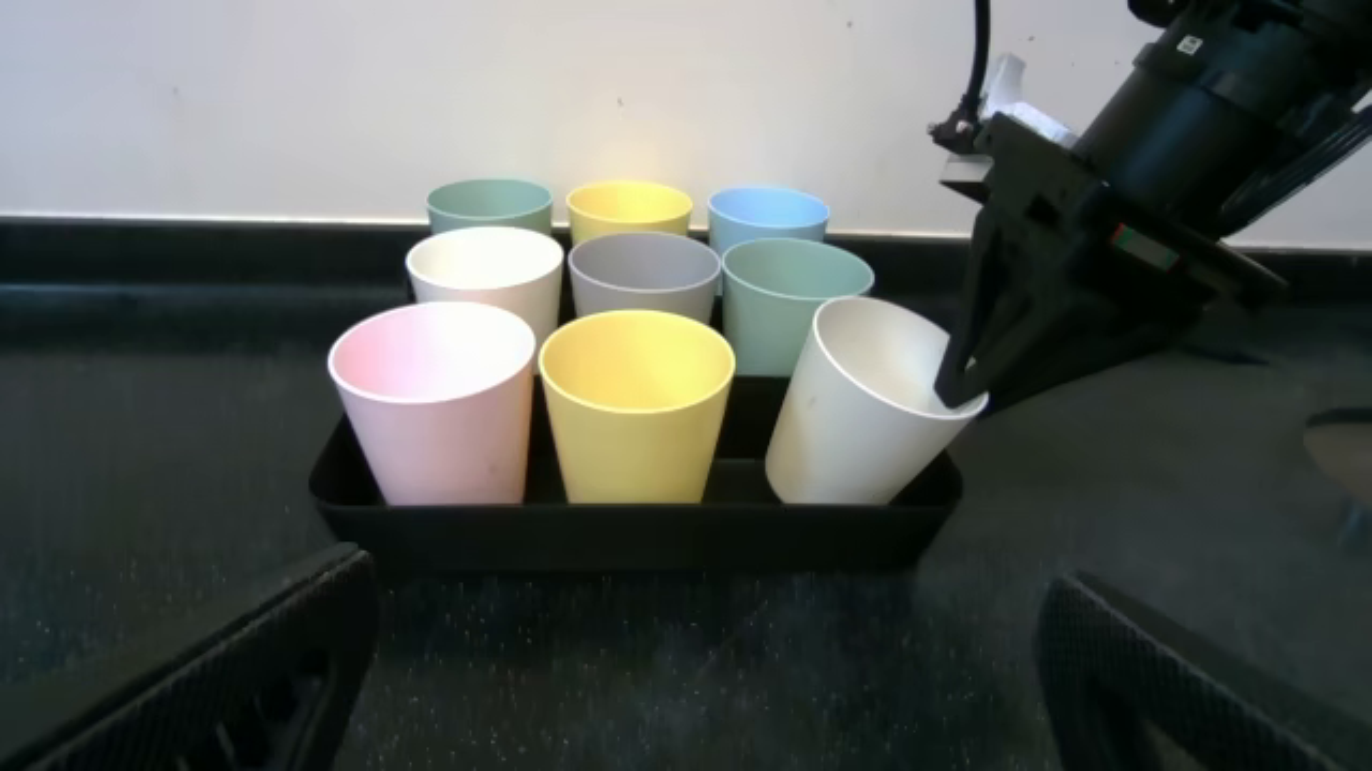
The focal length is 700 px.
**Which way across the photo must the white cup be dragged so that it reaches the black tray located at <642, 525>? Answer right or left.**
left

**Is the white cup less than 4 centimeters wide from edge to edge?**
no

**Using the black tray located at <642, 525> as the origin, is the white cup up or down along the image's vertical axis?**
up

